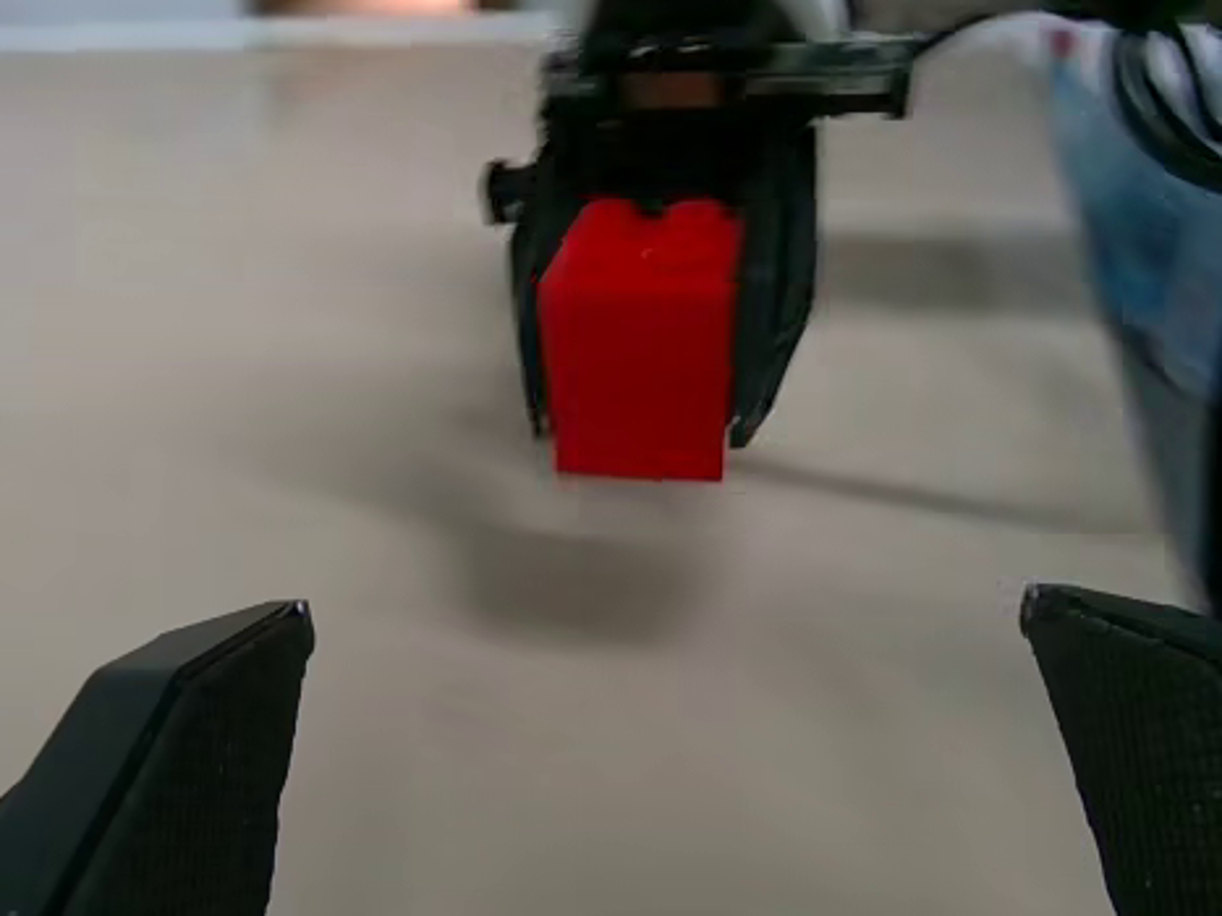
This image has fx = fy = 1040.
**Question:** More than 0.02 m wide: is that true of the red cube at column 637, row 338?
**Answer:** Yes

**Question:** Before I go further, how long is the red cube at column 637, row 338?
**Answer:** 5.1 cm

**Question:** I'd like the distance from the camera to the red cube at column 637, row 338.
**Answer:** 18.4 cm

